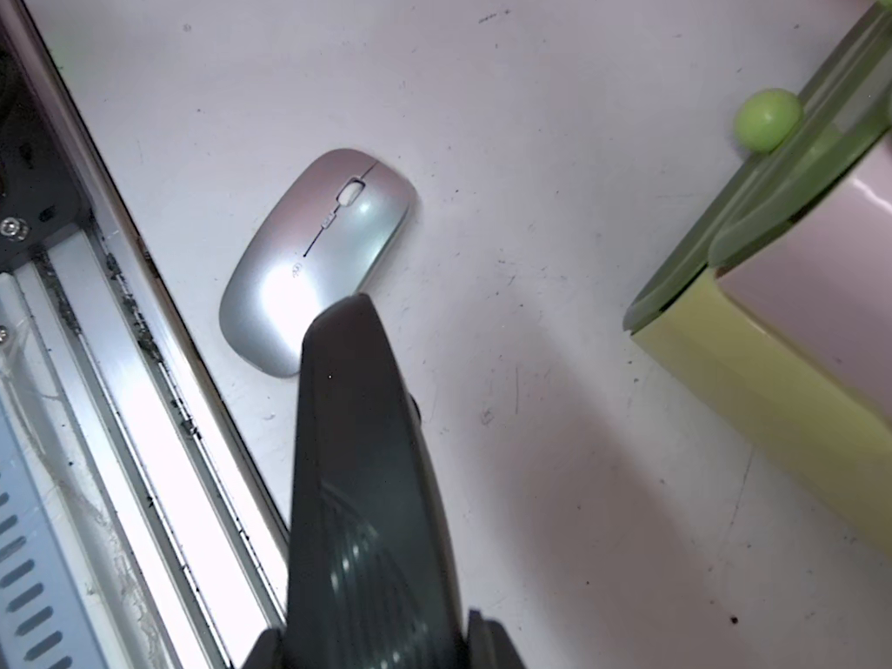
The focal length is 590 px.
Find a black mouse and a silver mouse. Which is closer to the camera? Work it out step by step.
Black mouse: at (373, 508), depth ~ 9.2 cm
Silver mouse: at (319, 256), depth ~ 26.8 cm
Depths: 9.2 < 26.8
Answer: black mouse
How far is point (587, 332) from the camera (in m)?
0.273
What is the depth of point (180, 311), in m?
0.293
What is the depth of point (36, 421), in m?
0.284
